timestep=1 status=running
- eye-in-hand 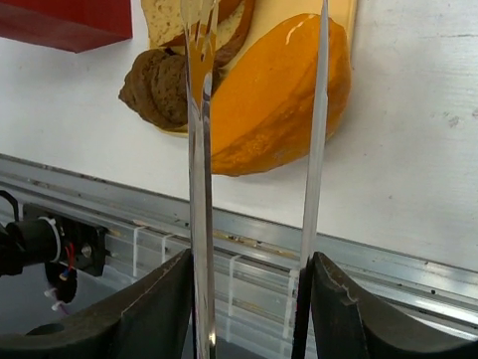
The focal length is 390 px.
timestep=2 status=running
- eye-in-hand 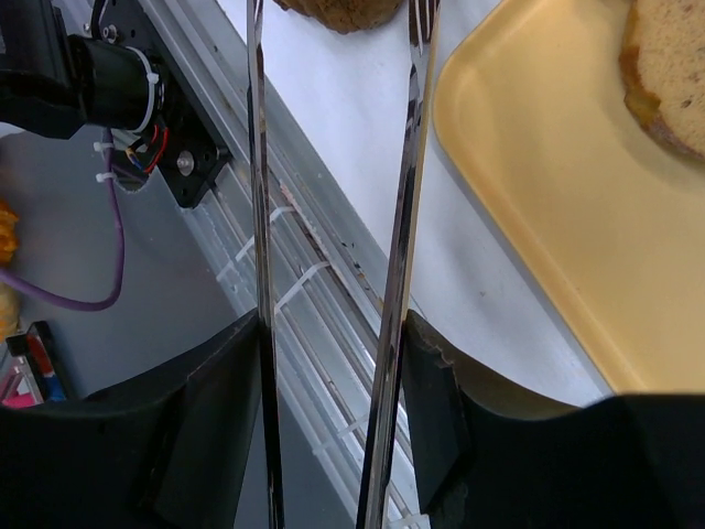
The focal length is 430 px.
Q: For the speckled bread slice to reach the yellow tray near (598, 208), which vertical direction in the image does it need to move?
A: down
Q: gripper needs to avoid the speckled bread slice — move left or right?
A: left
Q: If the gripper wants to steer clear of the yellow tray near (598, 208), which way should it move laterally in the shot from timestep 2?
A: left
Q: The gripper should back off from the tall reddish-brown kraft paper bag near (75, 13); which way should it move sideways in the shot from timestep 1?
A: right
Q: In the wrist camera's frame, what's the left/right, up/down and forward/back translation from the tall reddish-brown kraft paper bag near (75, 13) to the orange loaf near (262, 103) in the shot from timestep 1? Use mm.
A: 186 to the right / 126 down / 124 back
